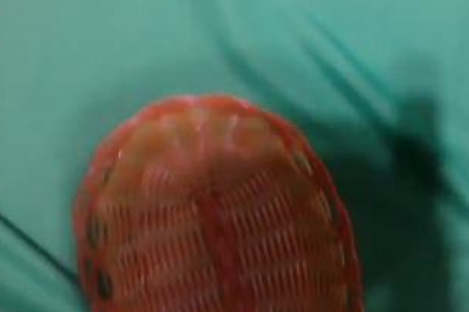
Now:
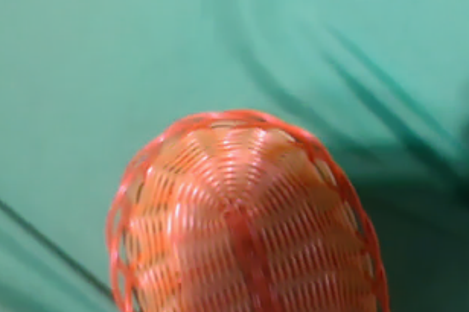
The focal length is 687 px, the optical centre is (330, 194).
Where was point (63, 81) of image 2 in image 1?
[29, 56]
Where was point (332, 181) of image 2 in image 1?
[308, 170]
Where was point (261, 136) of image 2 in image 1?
[236, 121]
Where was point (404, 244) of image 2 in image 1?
[373, 233]
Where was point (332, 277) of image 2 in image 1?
[303, 265]
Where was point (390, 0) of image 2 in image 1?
out of view
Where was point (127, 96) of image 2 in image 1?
[96, 74]
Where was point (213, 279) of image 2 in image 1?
[181, 264]
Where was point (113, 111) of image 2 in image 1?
[81, 90]
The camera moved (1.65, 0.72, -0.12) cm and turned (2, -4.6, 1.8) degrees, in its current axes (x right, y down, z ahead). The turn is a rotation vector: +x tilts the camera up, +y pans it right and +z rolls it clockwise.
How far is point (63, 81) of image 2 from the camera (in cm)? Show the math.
Same point in image 1: (29, 56)
Lens distortion: small
With the camera's turn undone = (29, 56) rotated by (-2, 4.6, -1.8) degrees = (91, 93)
Shift in x = 91 - 63 = 28 px
Pixels from centre = 91 - 330 = -239 px
Depth = (focal length * move right - pixels from centre * move ahead) / shift = (687 * 1.65 - (-239) * (-0.12)) / 28 = (1133.55 - 28.68) / 28 = 1104.87 / 28 = 39.5 cm
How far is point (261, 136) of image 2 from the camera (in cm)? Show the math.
Same point in image 1: (236, 121)
Lens distortion: small
With the camera's turn undone = (236, 121) rotated by (-2, 4.6, -1.8) degrees = (290, 148)
Shift in x = 290 - 261 = 29 px
Pixels from centre = 290 - 330 = -40 px
Depth = (focal length * move right - pixels from centre * move ahead) / shift = (687 * 1.65 - (-40) * (-0.12)) / 29 = (1133.55 - 4.8) / 29 = 1128.75 / 29 = 38.9 cm
